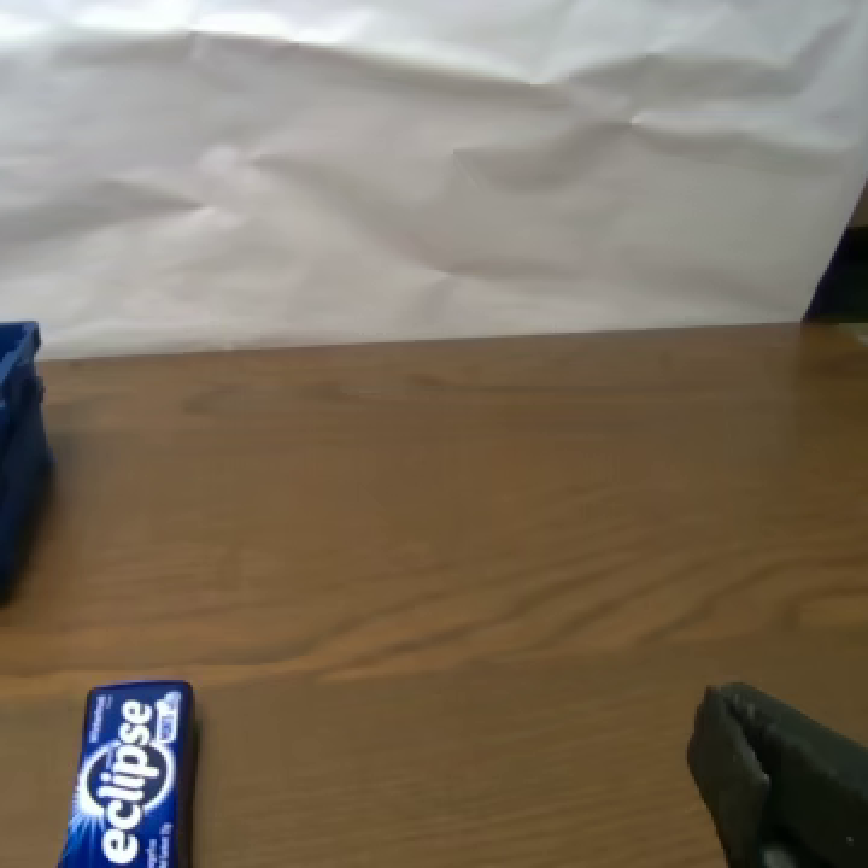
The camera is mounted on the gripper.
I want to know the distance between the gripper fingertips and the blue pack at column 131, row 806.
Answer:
Around 187 mm, I'd say.
